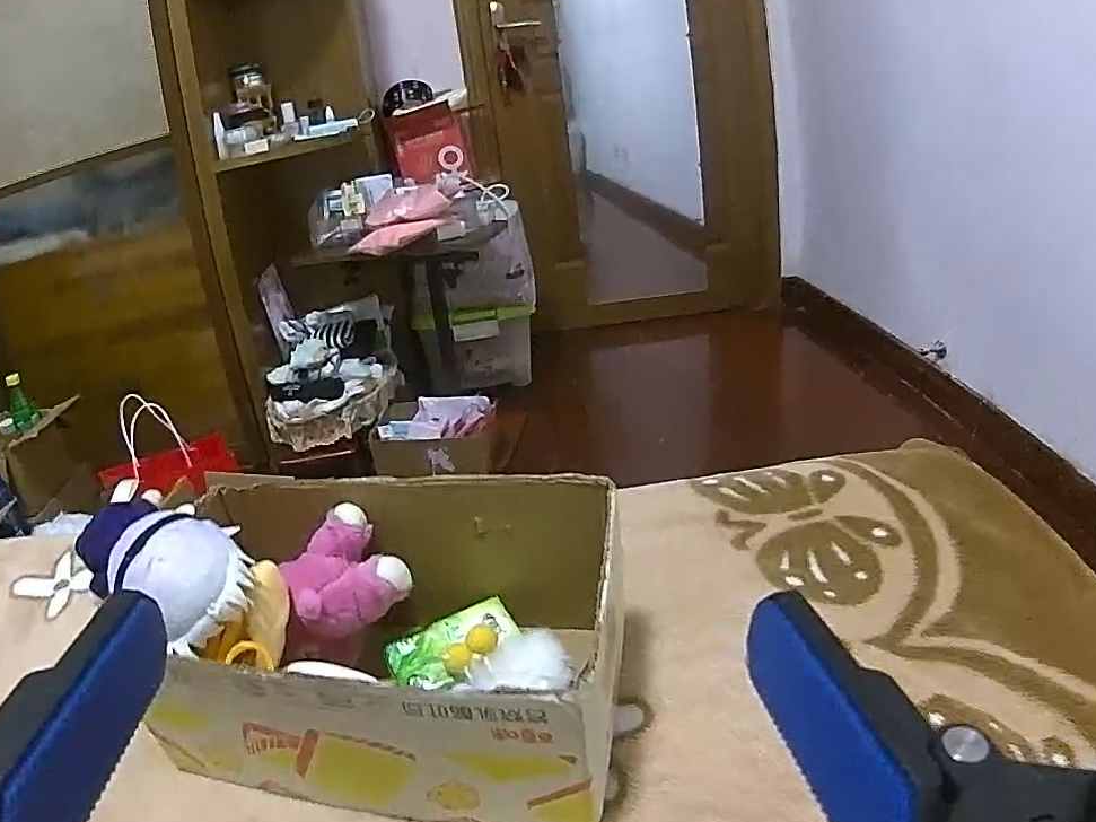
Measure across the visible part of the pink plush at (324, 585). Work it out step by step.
True size ~ 5.5 cm
Edges: (297, 559), (369, 627)
Size in the image = sqrt((369 - 297)**2 + (627 - 559)**2) = 99 px
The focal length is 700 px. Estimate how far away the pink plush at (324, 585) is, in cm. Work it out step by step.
Distance = focal length * true size / size in the image = 700 * 5.5 / 99 = 38.9 cm
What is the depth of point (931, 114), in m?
1.18
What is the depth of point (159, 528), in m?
0.31
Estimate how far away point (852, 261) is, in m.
1.68
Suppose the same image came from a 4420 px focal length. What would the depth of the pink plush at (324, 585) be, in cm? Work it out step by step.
Distance = focal length * true size / size in the image = 4420 * 5.5 / 99 = 245.6 cm
